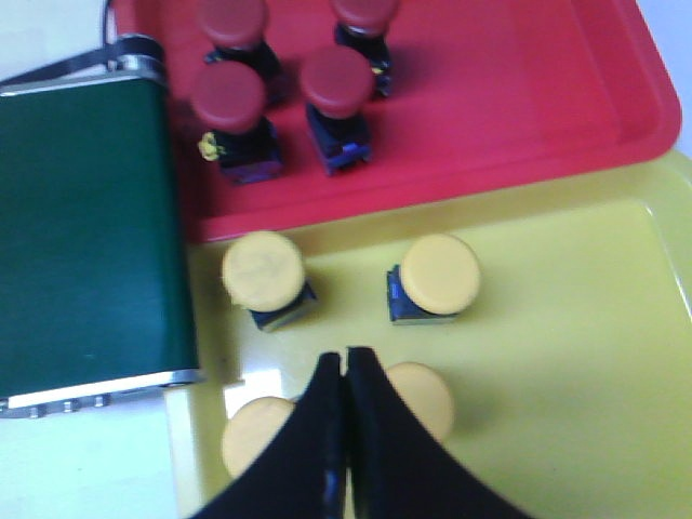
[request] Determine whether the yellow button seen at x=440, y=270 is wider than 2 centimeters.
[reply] yes
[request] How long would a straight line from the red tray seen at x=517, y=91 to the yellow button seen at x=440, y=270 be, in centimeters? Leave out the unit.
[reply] 18.0
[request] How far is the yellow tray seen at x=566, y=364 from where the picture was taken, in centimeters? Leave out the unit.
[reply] 31.1
